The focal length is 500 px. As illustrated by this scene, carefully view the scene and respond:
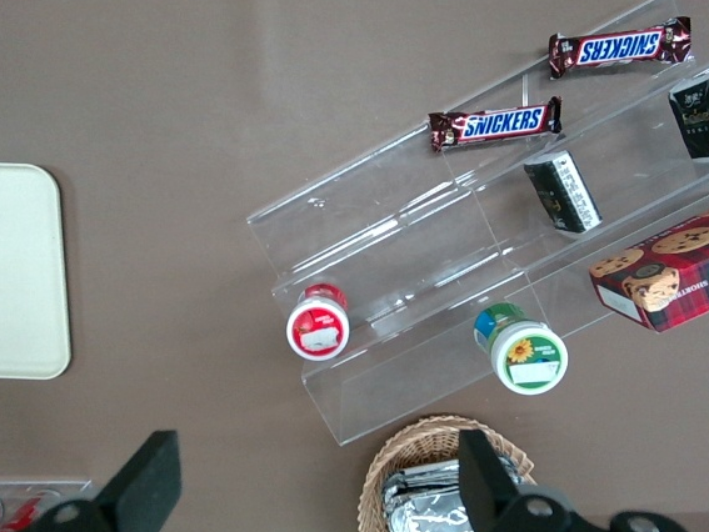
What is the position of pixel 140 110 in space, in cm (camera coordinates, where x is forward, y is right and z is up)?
(54.3, -23.3, 17.0)

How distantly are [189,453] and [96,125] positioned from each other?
0.407m

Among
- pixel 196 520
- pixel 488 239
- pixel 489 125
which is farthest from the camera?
pixel 196 520

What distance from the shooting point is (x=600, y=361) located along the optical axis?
0.594 m

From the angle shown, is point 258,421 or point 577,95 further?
point 258,421

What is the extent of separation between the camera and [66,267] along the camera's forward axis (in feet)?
1.886

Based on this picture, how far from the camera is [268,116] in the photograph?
0.544 metres

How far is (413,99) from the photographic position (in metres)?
0.541

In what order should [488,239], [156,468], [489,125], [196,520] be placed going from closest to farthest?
[156,468] < [489,125] < [488,239] < [196,520]

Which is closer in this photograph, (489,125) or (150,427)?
(489,125)

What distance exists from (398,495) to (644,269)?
0.346 meters

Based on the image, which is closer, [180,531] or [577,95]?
[577,95]

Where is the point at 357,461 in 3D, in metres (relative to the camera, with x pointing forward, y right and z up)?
(0.617, 0.003, -0.243)

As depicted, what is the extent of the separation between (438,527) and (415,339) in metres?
0.198

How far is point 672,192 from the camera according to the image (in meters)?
0.538

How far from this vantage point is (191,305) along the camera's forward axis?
0.580 meters

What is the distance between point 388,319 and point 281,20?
1.132ft

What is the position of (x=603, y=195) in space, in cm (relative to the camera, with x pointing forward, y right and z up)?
(55.6, 27.8, 7.9)

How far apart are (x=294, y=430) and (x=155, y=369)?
0.182 meters

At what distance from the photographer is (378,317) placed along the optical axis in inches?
22.84

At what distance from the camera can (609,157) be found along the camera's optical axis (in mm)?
550

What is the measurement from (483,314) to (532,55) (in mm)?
300

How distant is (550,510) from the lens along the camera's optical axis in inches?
3.89
